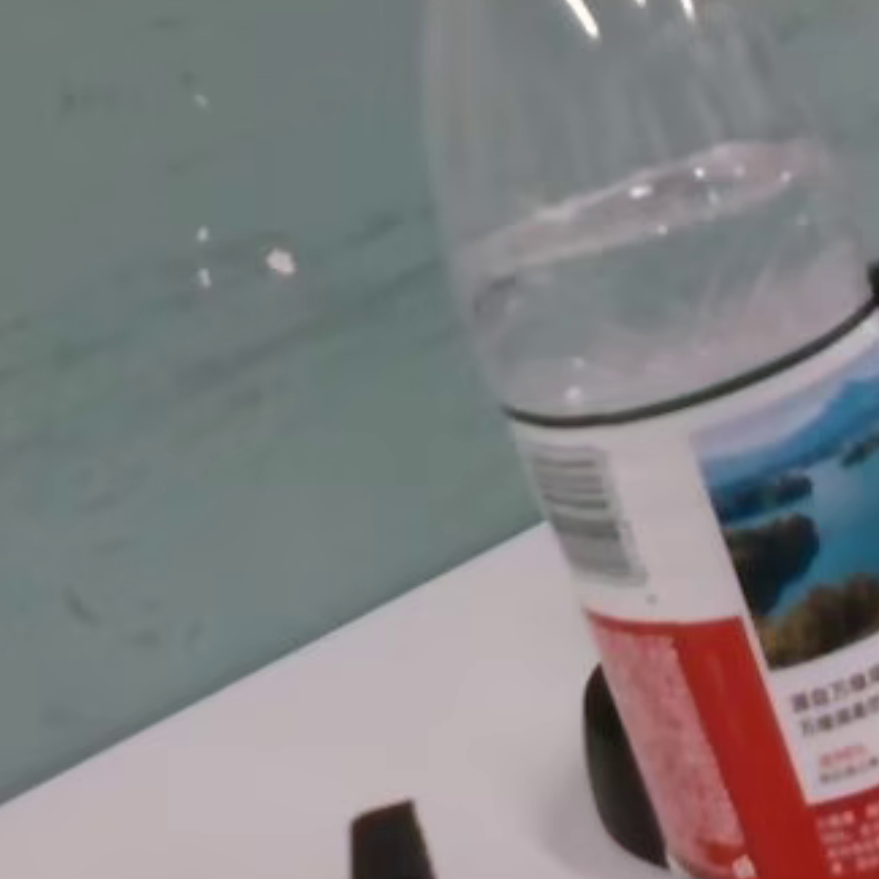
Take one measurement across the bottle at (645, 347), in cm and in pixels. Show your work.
Physical size ≈ 5.9 cm
Opposite edges: (496, 396), (866, 277)
Apparent size = sqrt((866 - 496)^2 + (396 - 277)^2) = 389 px
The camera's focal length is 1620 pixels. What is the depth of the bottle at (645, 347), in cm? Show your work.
Depth = focal length * physical size / apparent size = 1620 * 5.9 / 389 = 24.6 cm
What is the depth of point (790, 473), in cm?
24.4
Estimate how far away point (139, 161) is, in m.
0.512
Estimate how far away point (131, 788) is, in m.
0.498
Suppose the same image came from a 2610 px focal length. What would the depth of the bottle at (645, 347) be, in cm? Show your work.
Depth = focal length * physical size / apparent size = 2610 * 5.9 / 389 = 39.6 cm
